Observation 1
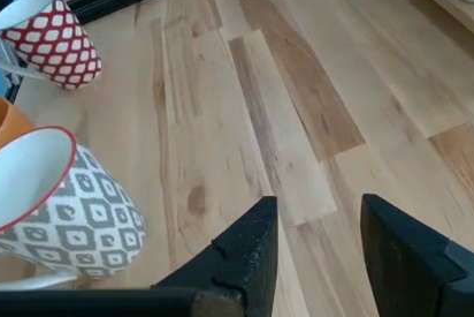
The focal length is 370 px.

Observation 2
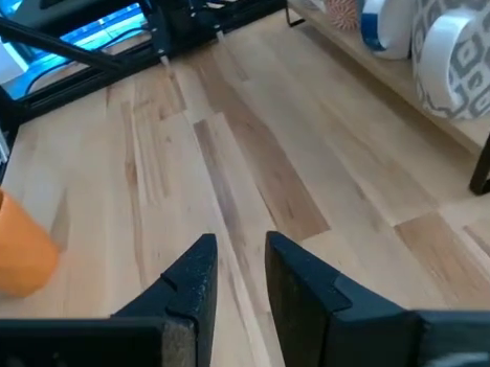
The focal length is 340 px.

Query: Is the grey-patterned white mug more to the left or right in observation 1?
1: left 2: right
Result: 1
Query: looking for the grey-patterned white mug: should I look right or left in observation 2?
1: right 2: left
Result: 1
